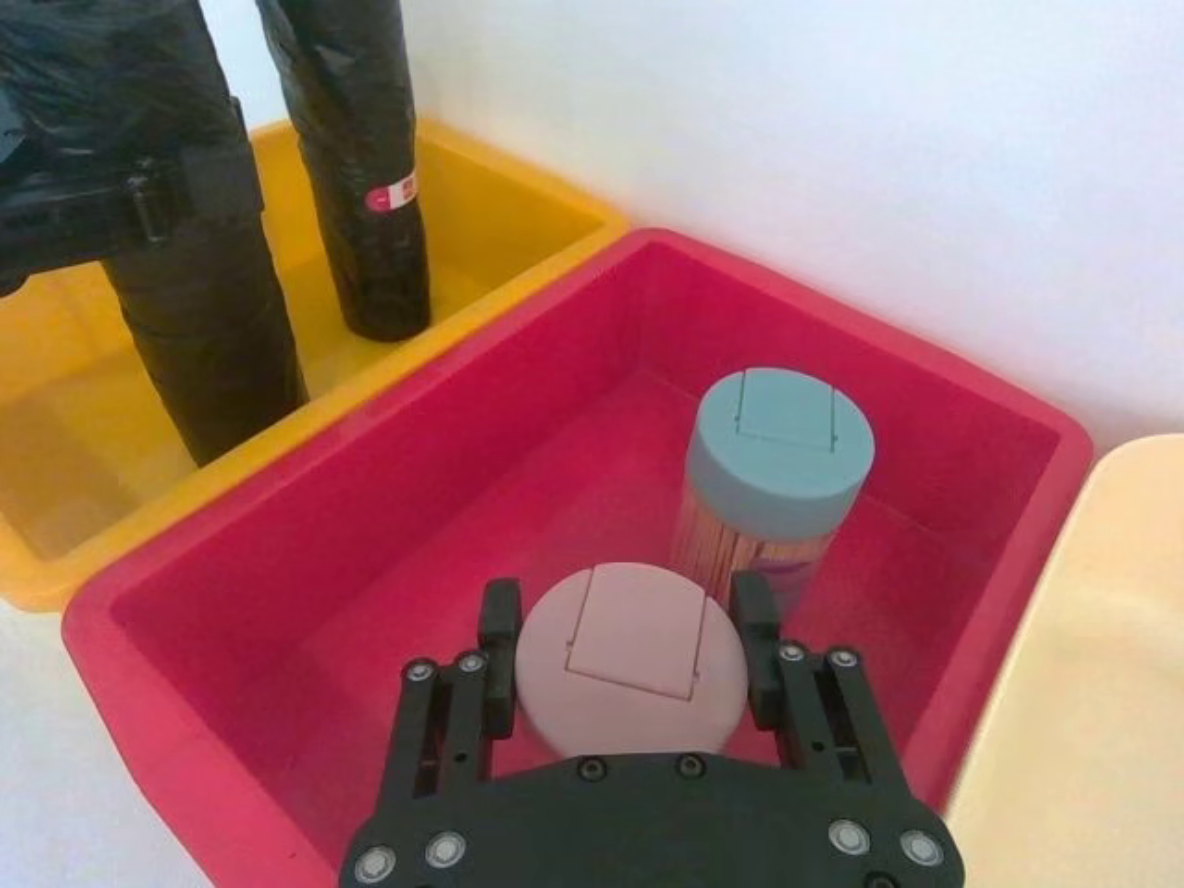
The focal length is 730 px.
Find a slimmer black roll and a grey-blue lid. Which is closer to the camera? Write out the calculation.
Slimmer black roll: at (339, 54), depth ≈ 24.0 cm
Grey-blue lid: at (783, 448), depth ≈ 19.3 cm
Compare the depths: 19.3 < 24.0
Answer: grey-blue lid
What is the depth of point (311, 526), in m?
0.209
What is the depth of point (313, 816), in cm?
20.3
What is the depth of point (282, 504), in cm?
19.5
